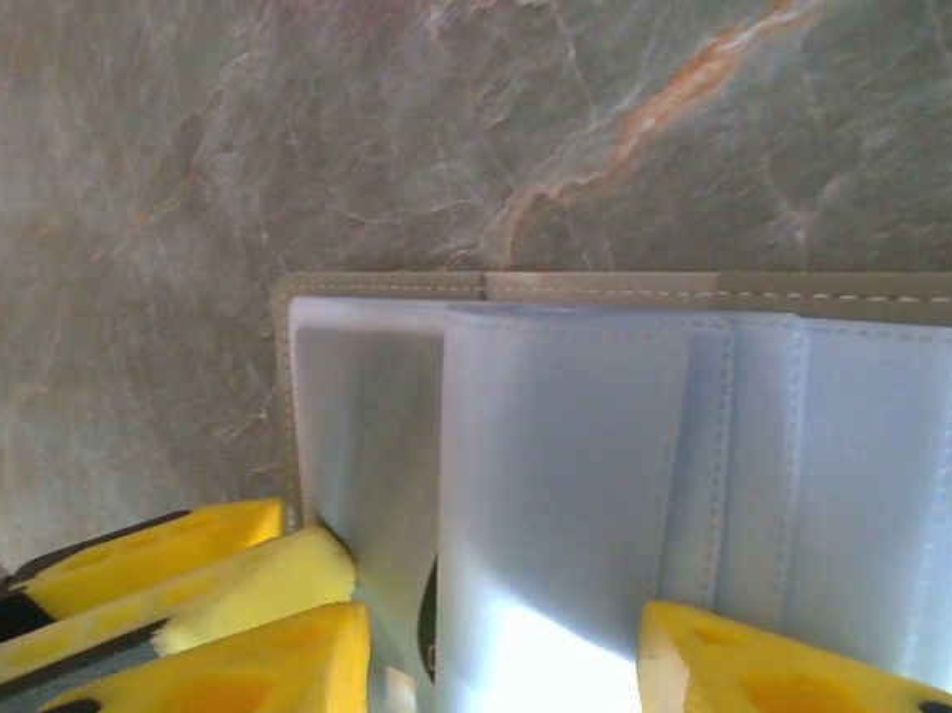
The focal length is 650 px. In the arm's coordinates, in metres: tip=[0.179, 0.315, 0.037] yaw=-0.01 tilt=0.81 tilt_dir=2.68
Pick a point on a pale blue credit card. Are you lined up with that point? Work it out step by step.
Pale blue credit card: pixel (563, 495)
Spot straight below the gripper: (536, 617)
Offset right in the image ≈ 0.004 m
Offset up in the image ≈ 0.020 m
Image right, in the arm's axes = (cos(yaw), sin(yaw)) = (cos(-0.01), sin(-0.01)) = (1.000, -0.010)
Image up, in the arm's axes = (-sin(yaw), cos(yaw)) = (0.010, 1.000)
Move = offset right * image right + offset up * image up = 0.004 * (1.000, -0.010) + 0.020 * (0.010, 1.000) = (0.004, 0.020) m
Target = tip + move = (0.179, 0.315) + (0.004, 0.020) = (0.183, 0.335) m
Length of the move = sqrt(0.004^2 + 0.020^2) = 0.02040 m
Lined up (within 0.02 m)? 0.02040 >= 0.02, so no
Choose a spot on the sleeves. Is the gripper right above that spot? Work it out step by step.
Sleeves: pixel (860, 479)
Spot straight below the gripper: (536, 617)
Offset right in the image ≈ 0.041 m
Offset up in the image ≈ 0.027 m
Image right, in the arm's axes = (cos(yaw), sin(yaw)) = (cos(-0.01), sin(-0.01)) = (1.000, -0.010)
Image up, in the arm's axes = (-sin(yaw), cos(yaw)) = (0.010, 1.000)
Move = offset right * image right + offset up * image up = 0.041 * (1.000, -0.010) + 0.027 * (0.010, 1.000) = (0.041, 0.027) m
Target = tip + move = (0.179, 0.315) + (0.041, 0.027) = (0.220, 0.342) m
Length of the move = sqrt(0.041^2 + 0.027^2) = 0.049 m
Lined up (within 0.02 m)? 0.049 >= 0.02, so no
